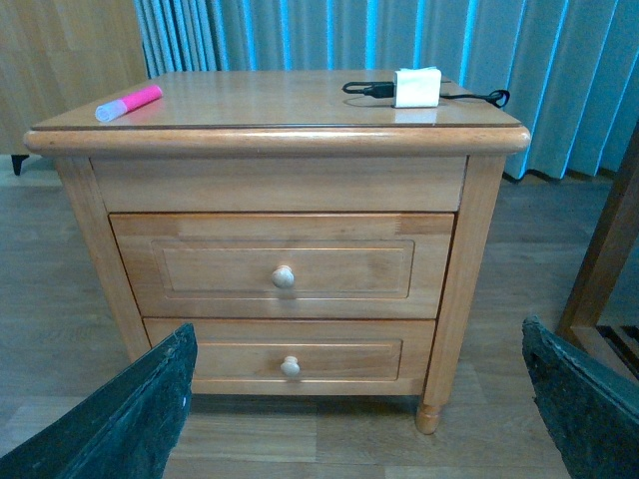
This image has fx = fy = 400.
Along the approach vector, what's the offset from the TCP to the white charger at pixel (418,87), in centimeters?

37.0 cm

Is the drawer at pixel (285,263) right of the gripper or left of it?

left

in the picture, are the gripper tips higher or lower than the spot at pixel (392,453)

higher

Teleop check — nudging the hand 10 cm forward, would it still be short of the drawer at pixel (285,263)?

yes

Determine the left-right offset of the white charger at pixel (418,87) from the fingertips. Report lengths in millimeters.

right: 95 mm

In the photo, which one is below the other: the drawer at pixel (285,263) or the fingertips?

the fingertips

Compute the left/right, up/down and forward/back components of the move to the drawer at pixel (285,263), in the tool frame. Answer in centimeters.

left: 4.9 cm; down: 17.5 cm; forward: 30.3 cm

